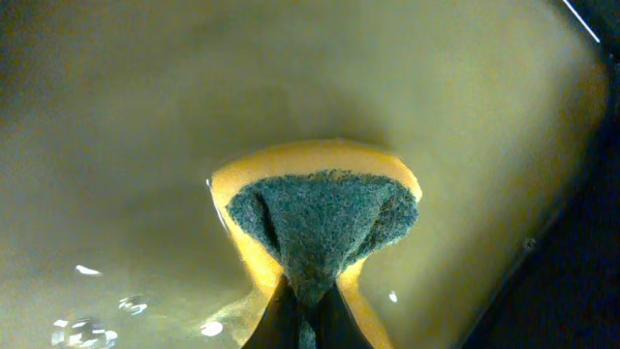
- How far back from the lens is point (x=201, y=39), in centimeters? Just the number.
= 8.2
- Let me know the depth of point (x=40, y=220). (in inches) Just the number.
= 3.2
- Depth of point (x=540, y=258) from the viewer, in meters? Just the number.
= 0.111
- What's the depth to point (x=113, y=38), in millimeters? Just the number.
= 77
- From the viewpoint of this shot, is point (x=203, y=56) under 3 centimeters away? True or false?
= false
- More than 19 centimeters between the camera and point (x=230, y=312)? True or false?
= false
